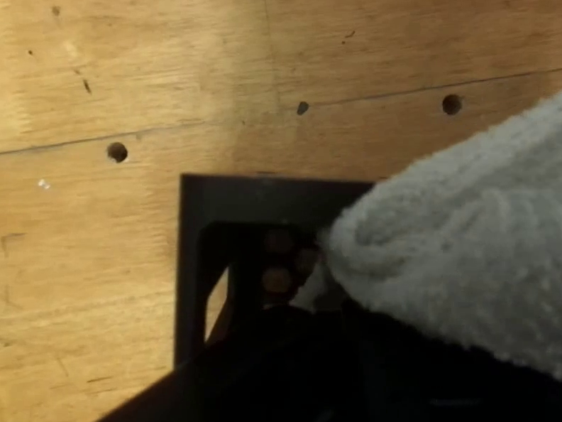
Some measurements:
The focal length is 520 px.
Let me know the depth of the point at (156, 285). 25.2 cm
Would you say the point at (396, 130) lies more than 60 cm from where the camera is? Nope
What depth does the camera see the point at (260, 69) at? 24.3 cm
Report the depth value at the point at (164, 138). 24.7 cm
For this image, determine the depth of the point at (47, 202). 25.0 cm
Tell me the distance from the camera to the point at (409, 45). 24.1 cm
